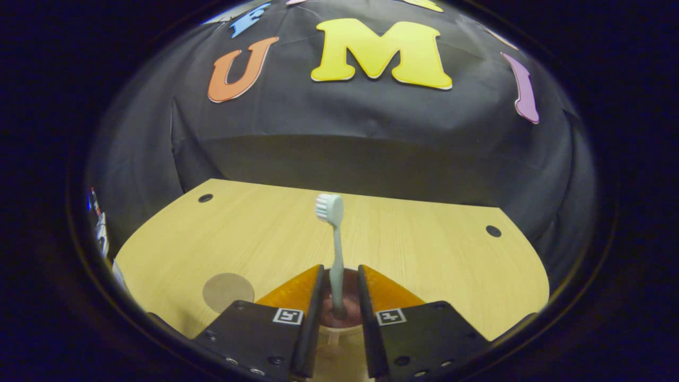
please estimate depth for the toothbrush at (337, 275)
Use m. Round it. 0.13
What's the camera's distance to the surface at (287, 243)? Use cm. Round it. 30
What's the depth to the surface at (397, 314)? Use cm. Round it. 6
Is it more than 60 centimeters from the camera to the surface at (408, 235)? no
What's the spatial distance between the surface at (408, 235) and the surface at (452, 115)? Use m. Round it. 0.34
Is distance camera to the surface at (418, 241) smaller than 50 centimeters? yes
